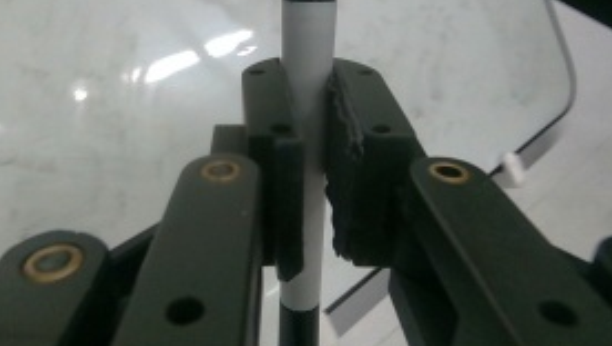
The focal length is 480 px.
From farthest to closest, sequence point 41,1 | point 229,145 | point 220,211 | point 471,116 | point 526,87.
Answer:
point 526,87, point 471,116, point 41,1, point 229,145, point 220,211

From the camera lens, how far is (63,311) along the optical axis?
0.053 m

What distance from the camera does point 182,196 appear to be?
7.0cm

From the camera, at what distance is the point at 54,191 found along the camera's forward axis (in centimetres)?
16.4

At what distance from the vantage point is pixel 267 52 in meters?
0.218

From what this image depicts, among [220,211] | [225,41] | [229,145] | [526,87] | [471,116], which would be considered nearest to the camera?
[220,211]

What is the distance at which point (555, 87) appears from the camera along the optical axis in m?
0.355

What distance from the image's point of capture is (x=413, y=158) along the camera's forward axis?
84 mm

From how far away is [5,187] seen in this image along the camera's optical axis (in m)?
0.156

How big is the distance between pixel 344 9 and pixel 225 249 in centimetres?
21.0

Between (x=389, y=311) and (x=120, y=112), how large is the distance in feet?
0.574

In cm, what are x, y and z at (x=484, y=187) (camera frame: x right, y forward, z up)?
(2.7, 7.7, -0.2)

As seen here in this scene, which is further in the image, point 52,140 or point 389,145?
point 52,140

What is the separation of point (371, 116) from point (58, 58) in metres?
0.133

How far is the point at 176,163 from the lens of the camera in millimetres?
191

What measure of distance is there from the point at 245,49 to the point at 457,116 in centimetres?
14.3

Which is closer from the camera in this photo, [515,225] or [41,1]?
[515,225]

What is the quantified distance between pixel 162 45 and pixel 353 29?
0.104 metres

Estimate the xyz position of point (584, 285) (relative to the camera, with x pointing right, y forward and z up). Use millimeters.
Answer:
(32, 59, -13)

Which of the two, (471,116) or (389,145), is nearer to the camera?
(389,145)

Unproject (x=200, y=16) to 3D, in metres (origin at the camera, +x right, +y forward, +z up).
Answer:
(-0.045, 0.200, 0.067)

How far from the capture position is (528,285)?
58 millimetres

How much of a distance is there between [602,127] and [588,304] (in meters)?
0.409
